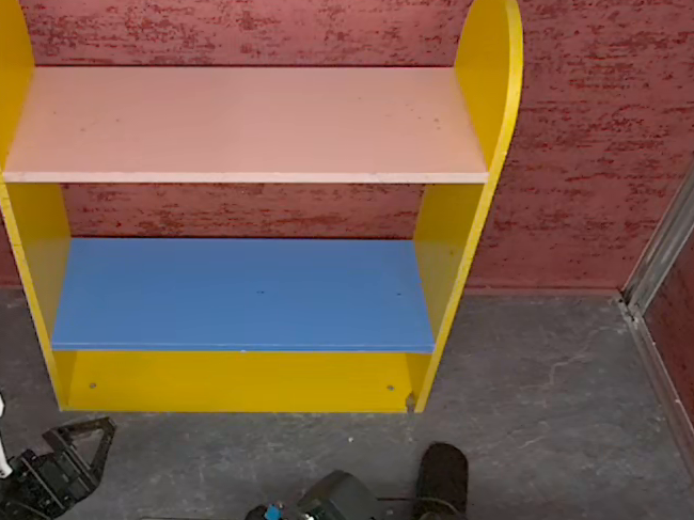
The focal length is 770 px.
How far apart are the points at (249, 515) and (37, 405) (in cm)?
42.5
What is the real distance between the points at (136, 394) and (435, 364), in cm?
41.0
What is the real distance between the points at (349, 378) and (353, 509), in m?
0.421
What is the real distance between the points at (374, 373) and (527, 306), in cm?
30.1
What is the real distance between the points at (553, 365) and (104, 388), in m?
0.661
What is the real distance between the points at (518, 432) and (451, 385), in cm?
11.4
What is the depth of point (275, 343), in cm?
98.0
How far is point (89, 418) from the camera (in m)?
1.079
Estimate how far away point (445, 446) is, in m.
1.043
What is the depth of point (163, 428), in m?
1.068
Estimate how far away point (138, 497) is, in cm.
100.5
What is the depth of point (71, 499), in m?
0.680
